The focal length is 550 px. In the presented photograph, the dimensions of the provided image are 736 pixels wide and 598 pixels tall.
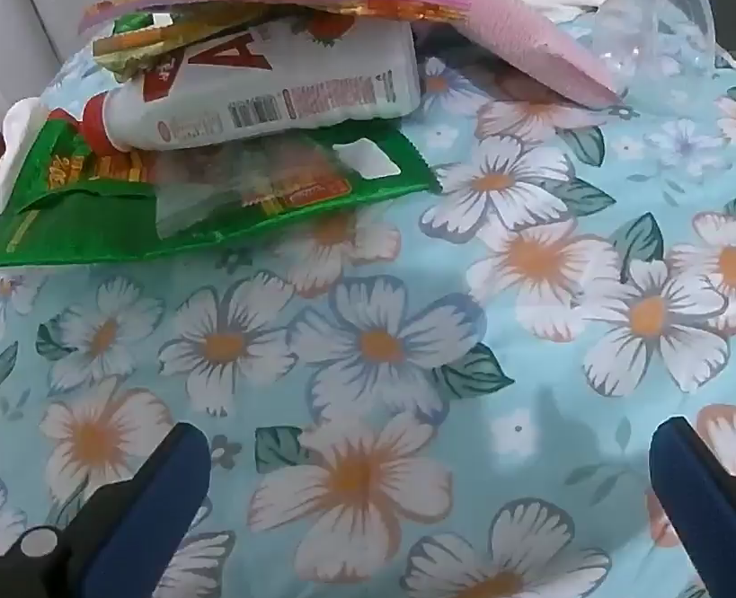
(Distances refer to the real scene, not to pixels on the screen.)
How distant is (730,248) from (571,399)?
0.11 meters

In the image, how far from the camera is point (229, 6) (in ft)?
0.79

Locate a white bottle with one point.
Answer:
(268,101)

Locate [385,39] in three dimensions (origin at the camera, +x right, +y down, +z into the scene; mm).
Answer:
(6, -127, 250)

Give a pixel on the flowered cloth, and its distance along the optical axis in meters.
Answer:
[430,352], 0.210 meters

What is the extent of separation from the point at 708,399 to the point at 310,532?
0.15m

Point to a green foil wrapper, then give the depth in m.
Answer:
(178,199), 0.263 m

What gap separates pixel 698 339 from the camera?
18.7cm

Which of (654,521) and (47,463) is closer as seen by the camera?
(654,521)

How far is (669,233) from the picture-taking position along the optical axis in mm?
219

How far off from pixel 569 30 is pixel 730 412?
28.4 cm

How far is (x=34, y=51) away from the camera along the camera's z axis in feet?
3.56

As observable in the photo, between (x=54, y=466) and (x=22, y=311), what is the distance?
0.343ft

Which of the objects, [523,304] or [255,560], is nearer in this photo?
[255,560]

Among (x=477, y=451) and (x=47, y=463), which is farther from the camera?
(x=47, y=463)

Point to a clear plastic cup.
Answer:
(663, 20)

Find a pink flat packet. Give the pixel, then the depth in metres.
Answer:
[519, 38], 0.266 metres

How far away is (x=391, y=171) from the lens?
265mm

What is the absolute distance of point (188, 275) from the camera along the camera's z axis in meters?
0.26

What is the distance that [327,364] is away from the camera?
0.713ft

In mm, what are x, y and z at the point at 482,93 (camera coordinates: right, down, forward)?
(64, -118, 298)

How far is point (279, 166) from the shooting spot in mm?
270
